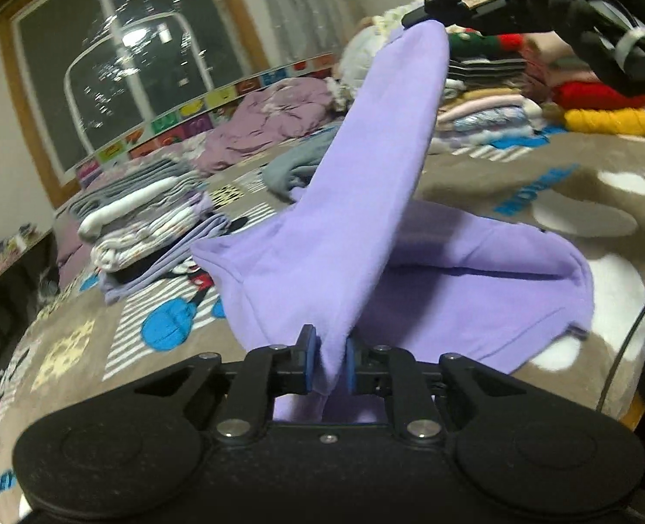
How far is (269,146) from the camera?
4.652ft

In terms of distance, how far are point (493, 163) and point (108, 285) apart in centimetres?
66.6

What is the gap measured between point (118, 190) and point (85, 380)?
0.332 m

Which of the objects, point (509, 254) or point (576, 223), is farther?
point (576, 223)

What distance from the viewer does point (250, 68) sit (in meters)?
1.651

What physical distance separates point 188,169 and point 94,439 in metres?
0.584

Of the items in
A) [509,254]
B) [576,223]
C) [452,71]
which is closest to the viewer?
[509,254]

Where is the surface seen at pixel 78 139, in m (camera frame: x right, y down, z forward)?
(-1.369, -0.675, 1.315)

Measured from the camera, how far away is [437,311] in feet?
0.710

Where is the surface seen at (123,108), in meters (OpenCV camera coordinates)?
(-1.111, -0.848, 1.389)

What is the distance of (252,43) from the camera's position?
157.1cm

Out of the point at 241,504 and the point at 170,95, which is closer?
the point at 241,504

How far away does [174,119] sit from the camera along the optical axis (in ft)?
4.963

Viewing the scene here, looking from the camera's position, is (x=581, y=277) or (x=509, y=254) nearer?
(x=581, y=277)

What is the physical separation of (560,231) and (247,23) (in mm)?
1994

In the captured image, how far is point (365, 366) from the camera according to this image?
3.89 inches

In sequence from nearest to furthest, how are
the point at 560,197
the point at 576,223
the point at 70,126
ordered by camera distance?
the point at 576,223
the point at 560,197
the point at 70,126

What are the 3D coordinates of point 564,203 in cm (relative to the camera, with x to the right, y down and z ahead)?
(25.8, -6.2, 26.8)

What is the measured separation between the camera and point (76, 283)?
788 mm

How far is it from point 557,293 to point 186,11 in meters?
2.100

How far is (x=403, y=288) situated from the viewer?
249mm

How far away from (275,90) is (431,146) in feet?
4.271

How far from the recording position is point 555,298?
0.592 ft
